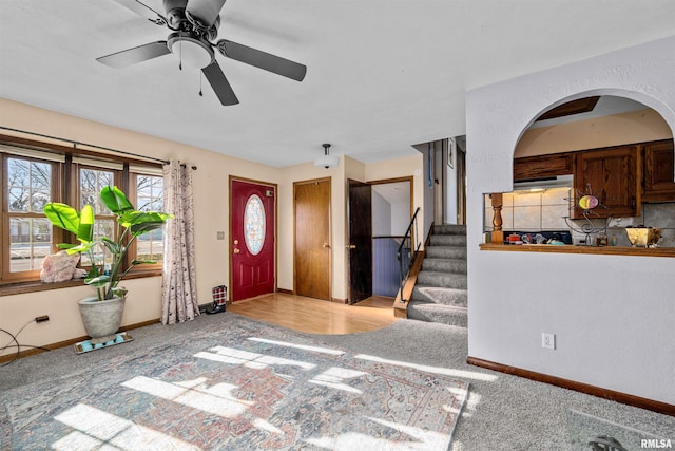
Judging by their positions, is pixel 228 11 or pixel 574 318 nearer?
pixel 228 11

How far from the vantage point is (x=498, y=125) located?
2.44 meters

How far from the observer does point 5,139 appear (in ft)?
8.95

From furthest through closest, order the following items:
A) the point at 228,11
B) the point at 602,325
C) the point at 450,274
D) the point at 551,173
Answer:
the point at 450,274
the point at 551,173
the point at 602,325
the point at 228,11

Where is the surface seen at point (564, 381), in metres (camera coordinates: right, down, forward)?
(1.75, 1.20, 2.16)

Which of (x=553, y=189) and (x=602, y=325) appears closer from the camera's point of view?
(x=602, y=325)

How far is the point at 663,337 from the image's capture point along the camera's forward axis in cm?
187

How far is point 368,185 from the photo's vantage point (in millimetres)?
5383

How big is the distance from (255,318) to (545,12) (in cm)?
420

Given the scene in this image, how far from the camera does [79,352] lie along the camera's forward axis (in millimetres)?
2857

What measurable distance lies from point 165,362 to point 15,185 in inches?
95.5

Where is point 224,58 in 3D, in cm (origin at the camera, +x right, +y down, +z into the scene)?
(-86, -126, 212)

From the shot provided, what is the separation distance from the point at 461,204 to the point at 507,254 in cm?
383

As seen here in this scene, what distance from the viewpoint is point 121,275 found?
11.4 feet

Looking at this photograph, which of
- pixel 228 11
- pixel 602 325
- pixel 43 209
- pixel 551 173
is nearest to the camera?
pixel 228 11

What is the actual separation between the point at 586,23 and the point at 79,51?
11.2 feet

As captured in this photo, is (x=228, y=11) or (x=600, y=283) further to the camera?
(x=600, y=283)

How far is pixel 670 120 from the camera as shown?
75.0 inches

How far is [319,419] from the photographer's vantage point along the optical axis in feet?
5.98

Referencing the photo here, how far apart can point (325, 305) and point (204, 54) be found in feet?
12.7

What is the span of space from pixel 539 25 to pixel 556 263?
169 cm

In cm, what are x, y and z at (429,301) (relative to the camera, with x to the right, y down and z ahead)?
(131, 108, 399)

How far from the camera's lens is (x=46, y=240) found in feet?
10.2
